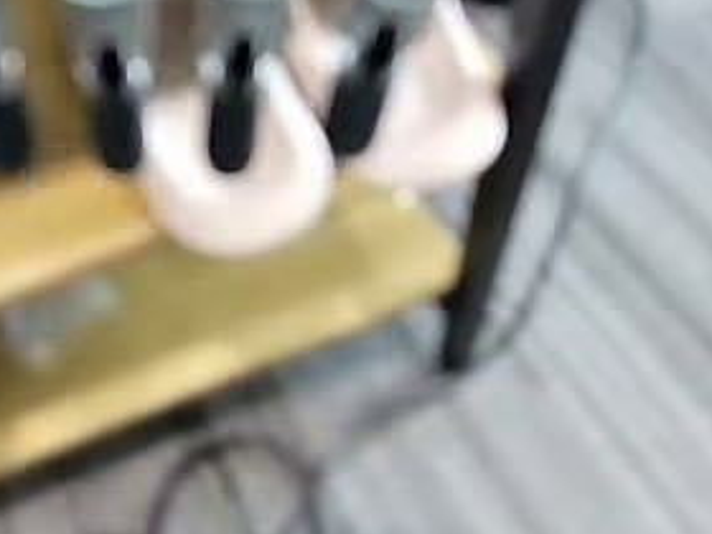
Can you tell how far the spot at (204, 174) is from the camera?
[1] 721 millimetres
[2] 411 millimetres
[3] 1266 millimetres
[2] 411 millimetres

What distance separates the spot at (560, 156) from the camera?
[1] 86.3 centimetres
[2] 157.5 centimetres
[1] 86.3 centimetres

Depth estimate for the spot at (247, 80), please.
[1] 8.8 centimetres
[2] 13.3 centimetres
[2] 13.3 centimetres

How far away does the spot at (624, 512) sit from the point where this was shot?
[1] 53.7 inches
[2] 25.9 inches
[2] 25.9 inches

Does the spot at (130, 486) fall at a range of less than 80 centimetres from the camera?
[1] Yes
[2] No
[1] Yes

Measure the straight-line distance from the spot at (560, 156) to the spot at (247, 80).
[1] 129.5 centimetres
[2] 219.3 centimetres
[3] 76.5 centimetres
[3] 76.5 centimetres

